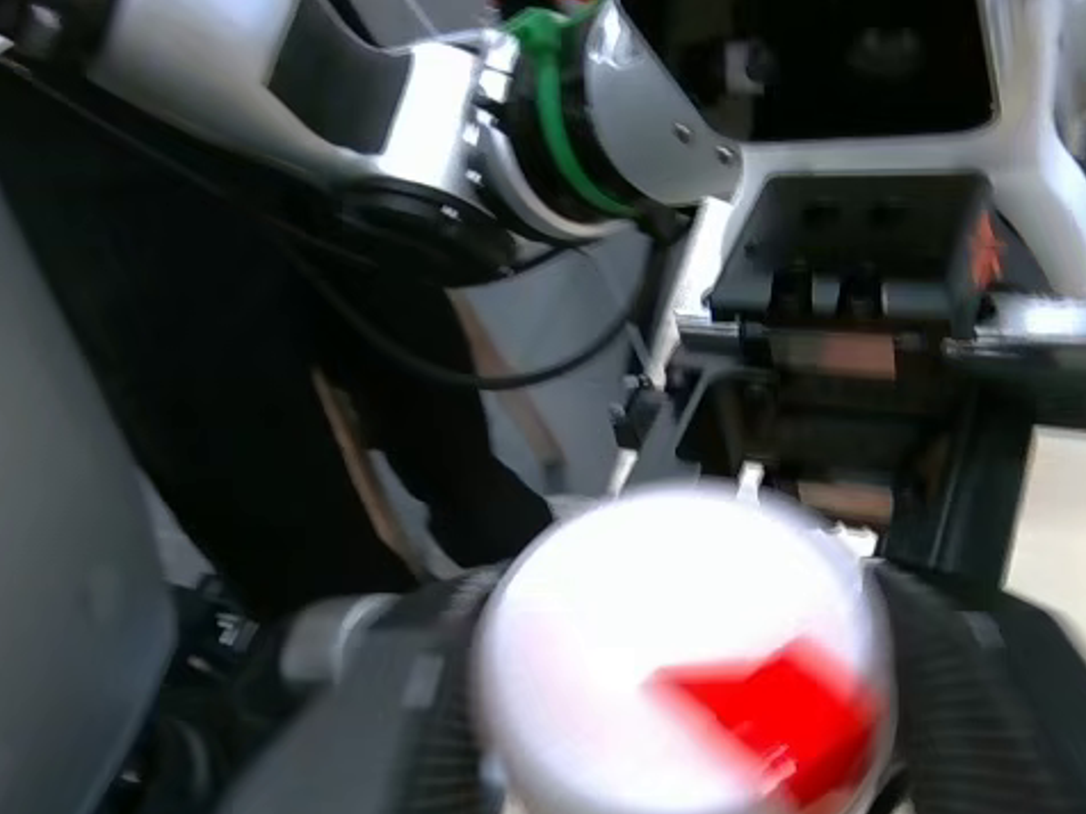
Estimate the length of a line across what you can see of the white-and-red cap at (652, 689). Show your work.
Physical size ~ 3.7 cm
Endpoints: (475, 689), (886, 689)
Apparent size = 886 - 475 = 411 px
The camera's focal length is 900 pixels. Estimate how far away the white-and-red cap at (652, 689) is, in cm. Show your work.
Distance = focal length * physical size / apparent size = 900 * 3.7 / 411 = 8.1 cm
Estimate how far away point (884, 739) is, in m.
0.082
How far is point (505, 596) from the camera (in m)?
0.089
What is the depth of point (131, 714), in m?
0.332
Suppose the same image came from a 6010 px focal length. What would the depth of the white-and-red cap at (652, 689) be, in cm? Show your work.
Distance = focal length * physical size / apparent size = 6010 * 3.7 / 411 = 54.1 cm
